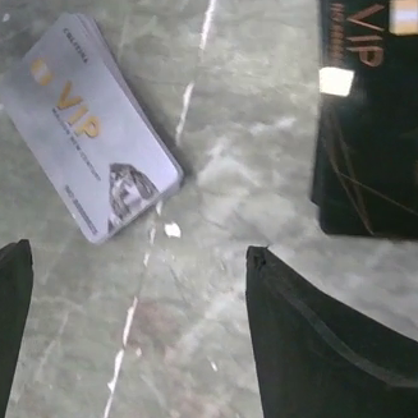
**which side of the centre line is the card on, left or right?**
Left.

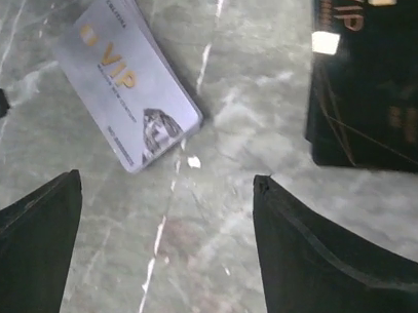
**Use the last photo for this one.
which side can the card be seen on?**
Left.

